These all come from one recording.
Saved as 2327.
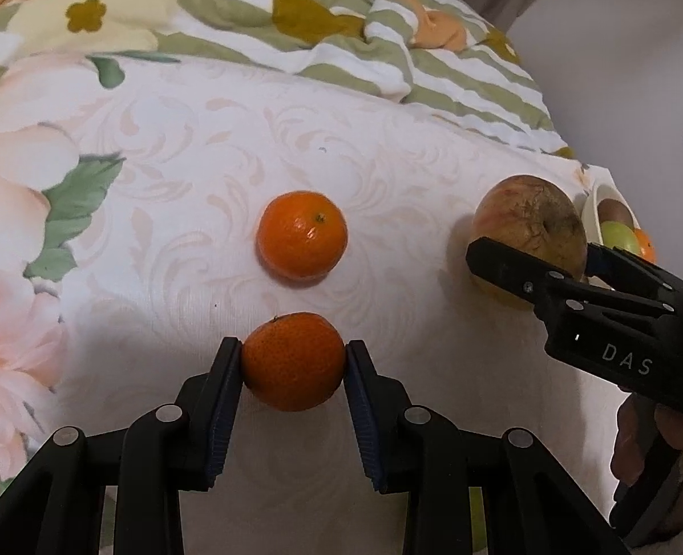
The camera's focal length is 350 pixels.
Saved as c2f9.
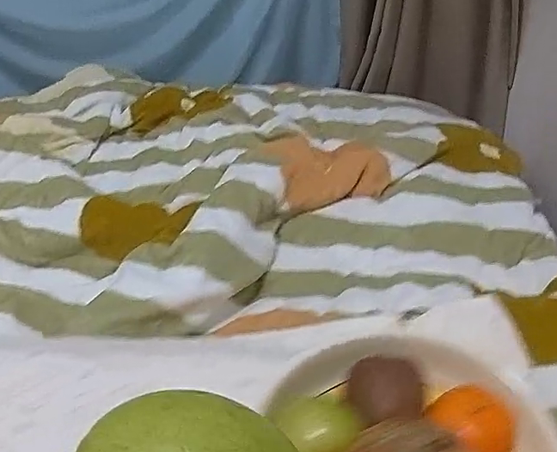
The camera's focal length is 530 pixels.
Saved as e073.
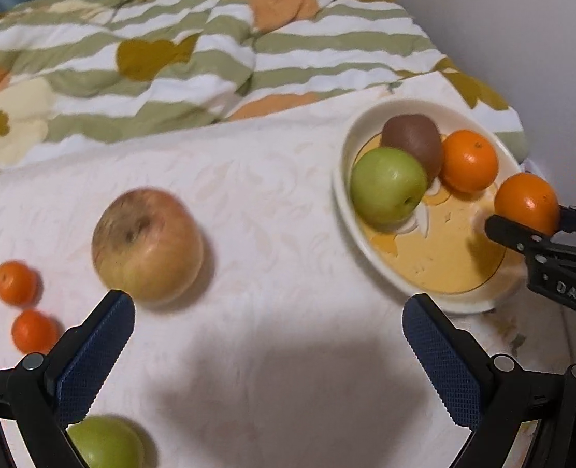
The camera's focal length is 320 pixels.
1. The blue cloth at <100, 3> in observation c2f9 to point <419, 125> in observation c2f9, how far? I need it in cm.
91.1 cm
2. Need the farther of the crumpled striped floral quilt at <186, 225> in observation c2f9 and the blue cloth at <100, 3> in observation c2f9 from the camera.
the blue cloth
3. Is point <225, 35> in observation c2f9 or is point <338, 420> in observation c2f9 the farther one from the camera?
point <225, 35> in observation c2f9
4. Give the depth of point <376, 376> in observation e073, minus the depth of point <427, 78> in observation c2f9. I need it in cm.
-120.8 cm
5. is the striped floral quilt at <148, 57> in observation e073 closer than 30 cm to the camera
no
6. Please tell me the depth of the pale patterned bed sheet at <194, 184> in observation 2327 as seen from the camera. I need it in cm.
14.8 cm
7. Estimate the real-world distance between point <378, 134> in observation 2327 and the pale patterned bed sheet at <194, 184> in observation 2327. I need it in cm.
11.8 cm
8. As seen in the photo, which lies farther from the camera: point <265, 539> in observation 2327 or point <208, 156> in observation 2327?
point <208, 156> in observation 2327
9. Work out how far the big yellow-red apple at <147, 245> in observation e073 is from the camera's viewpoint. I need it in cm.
16.0 cm
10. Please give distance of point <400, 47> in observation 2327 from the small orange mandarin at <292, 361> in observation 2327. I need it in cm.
55.9 cm
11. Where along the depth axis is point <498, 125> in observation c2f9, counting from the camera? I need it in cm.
133.5 cm
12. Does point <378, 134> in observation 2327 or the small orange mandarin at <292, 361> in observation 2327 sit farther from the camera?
point <378, 134> in observation 2327
